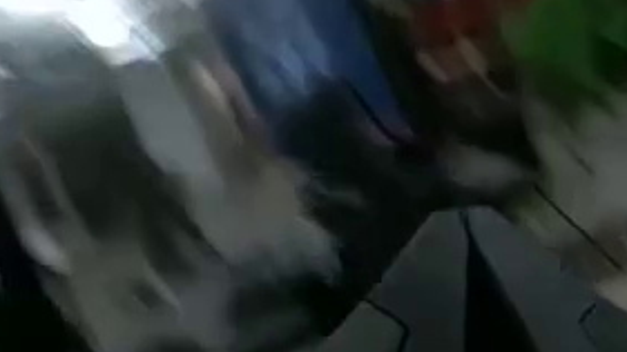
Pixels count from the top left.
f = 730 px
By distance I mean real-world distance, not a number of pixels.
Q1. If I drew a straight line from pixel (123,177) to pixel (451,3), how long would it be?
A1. 6.1 ft.

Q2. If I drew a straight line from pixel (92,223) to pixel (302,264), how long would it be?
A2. 7.3 ft.

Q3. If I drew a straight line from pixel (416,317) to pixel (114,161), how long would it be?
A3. 11.2 ft.

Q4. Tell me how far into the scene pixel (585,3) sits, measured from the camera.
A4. 10.9 ft.

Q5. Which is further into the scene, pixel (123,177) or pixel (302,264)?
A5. Pixel (123,177).

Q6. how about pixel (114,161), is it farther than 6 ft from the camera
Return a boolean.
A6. True

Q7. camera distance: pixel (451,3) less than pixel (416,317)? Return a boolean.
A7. False

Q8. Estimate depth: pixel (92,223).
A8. 11.0 ft.

